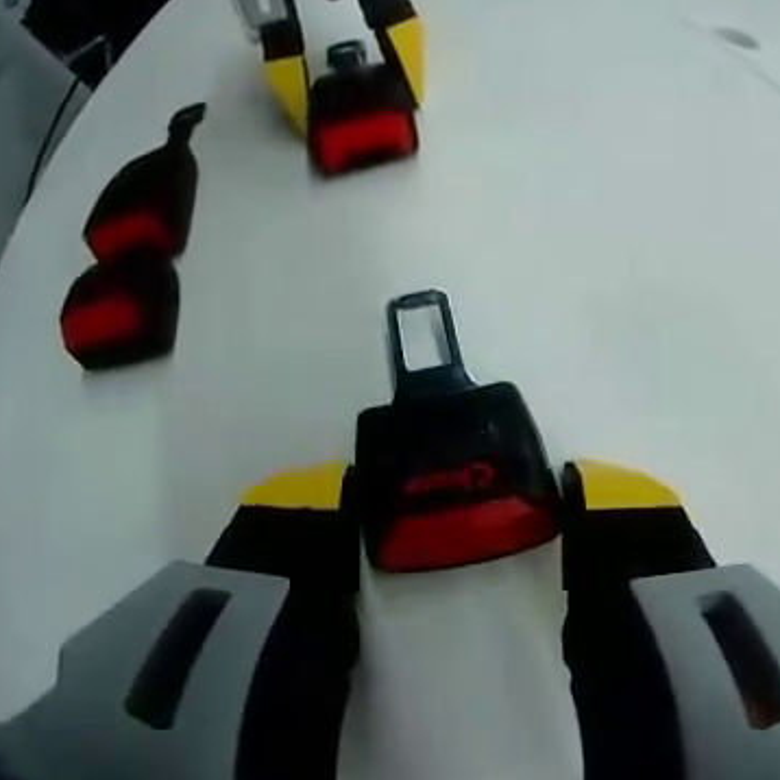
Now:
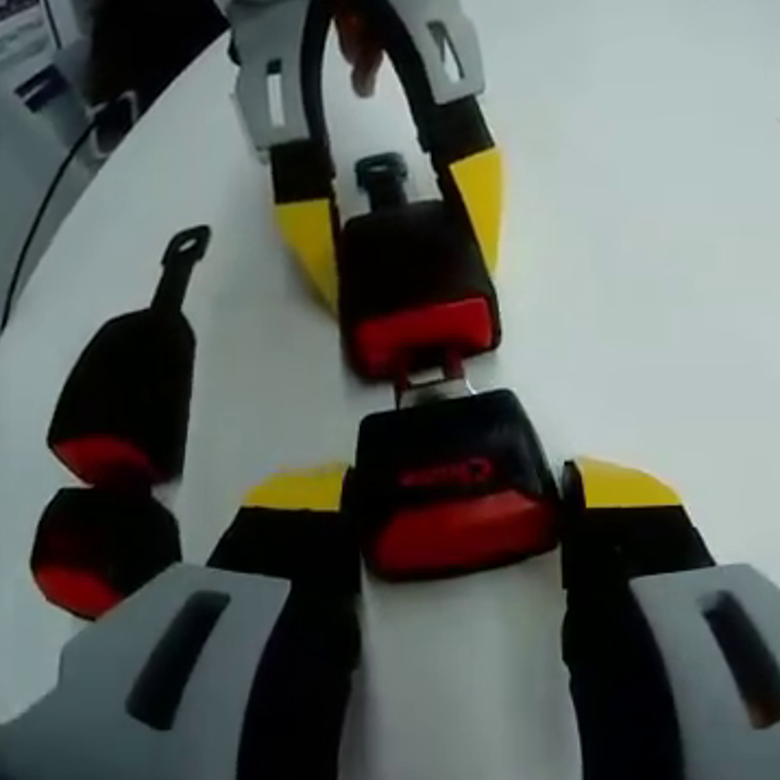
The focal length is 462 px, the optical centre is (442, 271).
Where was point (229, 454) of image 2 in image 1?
[223, 233]
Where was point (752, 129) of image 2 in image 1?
[664, 25]
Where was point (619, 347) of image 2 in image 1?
[514, 149]
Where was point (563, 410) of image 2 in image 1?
[467, 183]
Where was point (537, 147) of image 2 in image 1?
[469, 34]
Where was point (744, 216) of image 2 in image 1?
[636, 79]
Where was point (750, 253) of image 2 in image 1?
[636, 101]
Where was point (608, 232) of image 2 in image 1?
[517, 84]
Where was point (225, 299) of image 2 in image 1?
[220, 146]
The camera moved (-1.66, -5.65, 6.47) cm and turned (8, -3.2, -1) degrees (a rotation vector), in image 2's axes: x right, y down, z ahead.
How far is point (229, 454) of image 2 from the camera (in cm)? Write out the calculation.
Match in image 1: (223, 233)
Lens distortion: too large to triangulate
Depth ≈ 14.4 cm
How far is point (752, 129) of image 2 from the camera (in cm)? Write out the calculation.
Match in image 1: (664, 25)
Lens distortion: too large to triangulate
Depth ≈ 27.1 cm
